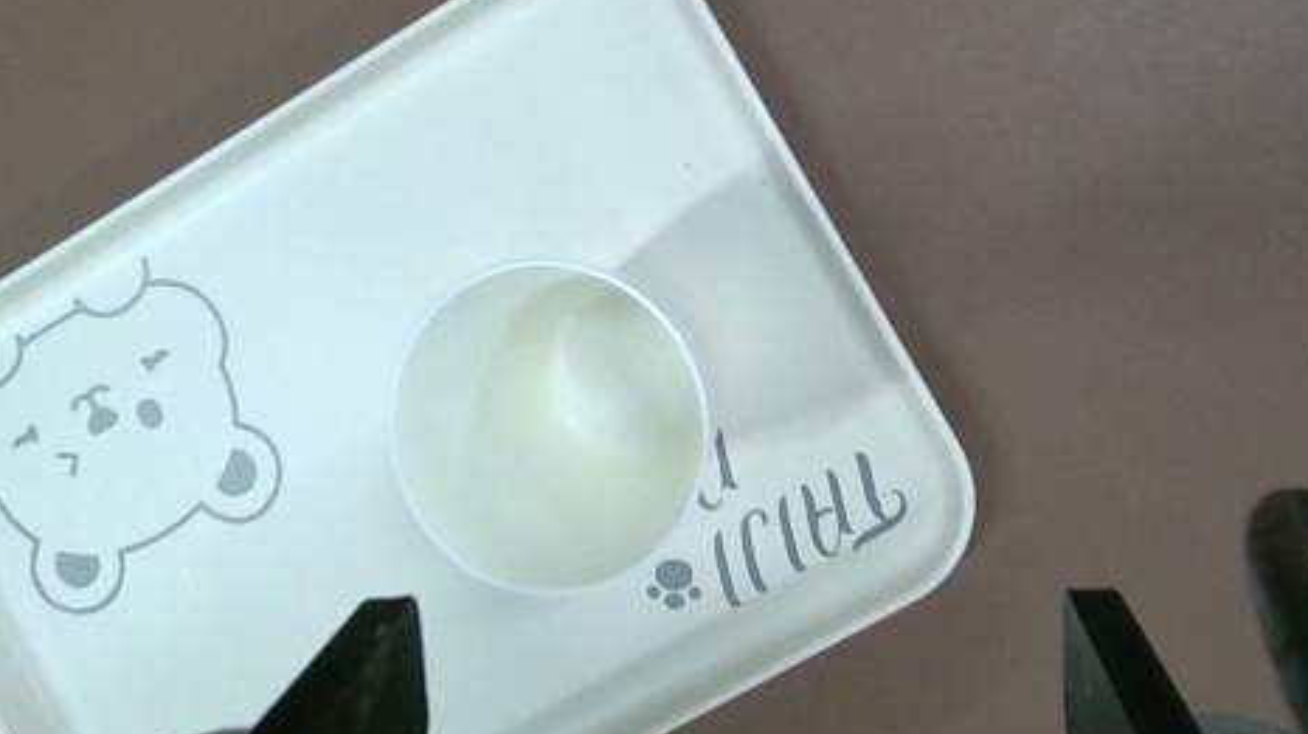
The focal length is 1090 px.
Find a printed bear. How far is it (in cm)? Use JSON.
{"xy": [111, 434], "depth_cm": 34.8}
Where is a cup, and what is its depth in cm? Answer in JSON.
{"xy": [555, 431], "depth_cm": 33.4}
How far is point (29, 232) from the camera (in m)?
0.350
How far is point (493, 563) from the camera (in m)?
0.291
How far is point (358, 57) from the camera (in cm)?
32.9
